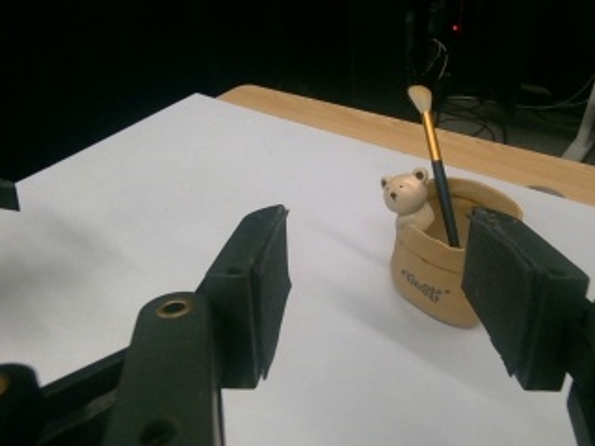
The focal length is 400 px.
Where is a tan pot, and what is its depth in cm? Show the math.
Pixel: (428, 262)
Edge pixels: (423, 309), (477, 182)
Size in the image = √((477 - 423)² + (309 - 182)²) = 138 px
True size ≈ 9.5 cm
Distance = focal length · true size / size in the image = 400 · 9.5 / 138 = 27.5 cm
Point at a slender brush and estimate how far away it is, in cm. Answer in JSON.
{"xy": [419, 95], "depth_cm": 27.7}
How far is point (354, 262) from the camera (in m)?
0.34
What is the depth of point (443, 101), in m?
1.97
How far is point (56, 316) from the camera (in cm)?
33.3
